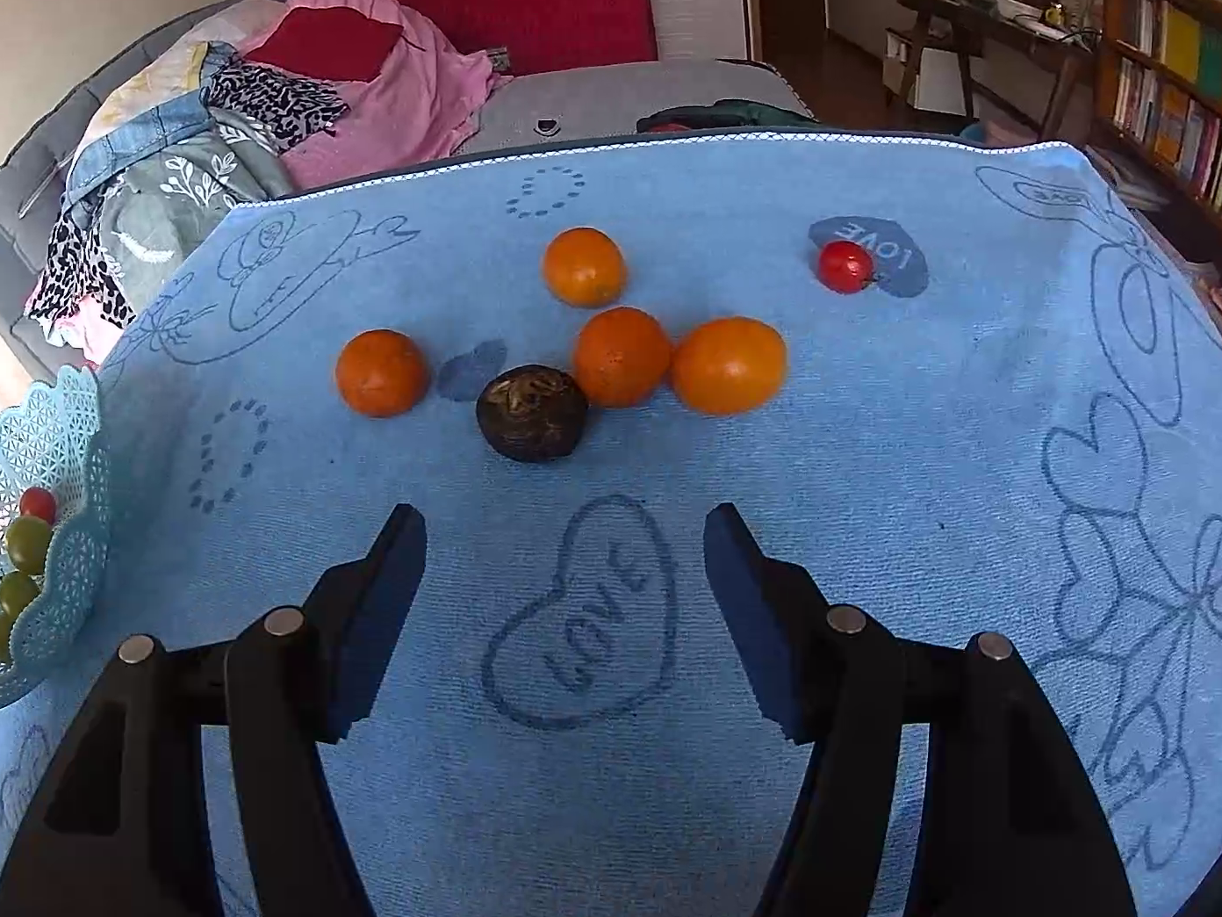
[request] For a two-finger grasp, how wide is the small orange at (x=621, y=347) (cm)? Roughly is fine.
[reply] 4 cm
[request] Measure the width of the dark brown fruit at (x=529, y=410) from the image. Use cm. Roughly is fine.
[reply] 4 cm
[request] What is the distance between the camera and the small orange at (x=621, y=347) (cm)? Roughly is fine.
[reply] 19 cm
